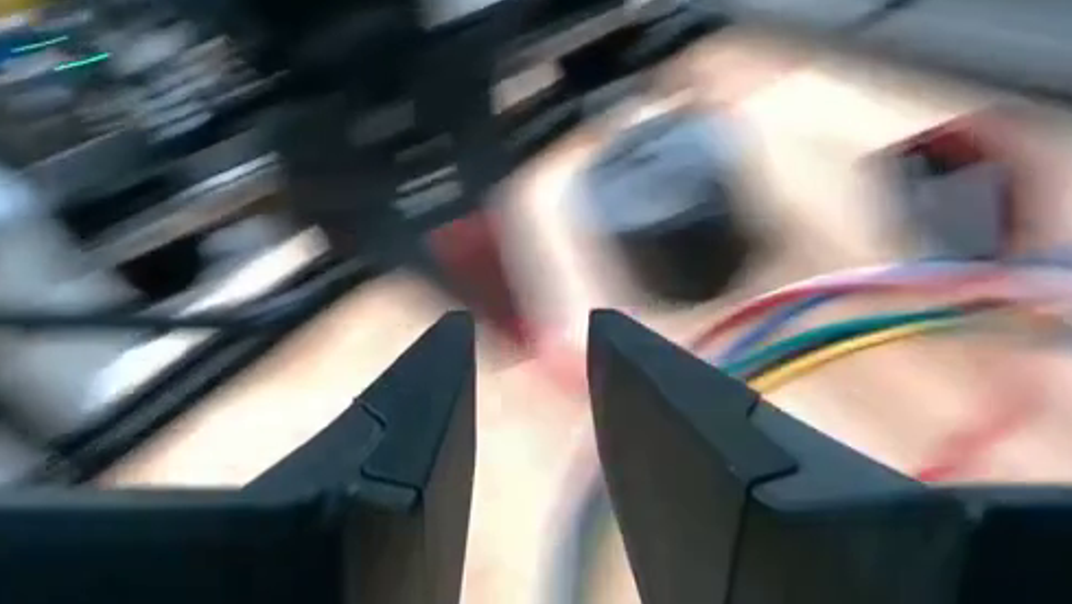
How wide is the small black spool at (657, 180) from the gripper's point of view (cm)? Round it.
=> 8 cm
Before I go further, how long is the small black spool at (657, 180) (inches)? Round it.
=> 5 in
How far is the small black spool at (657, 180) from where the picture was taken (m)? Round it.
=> 0.41 m
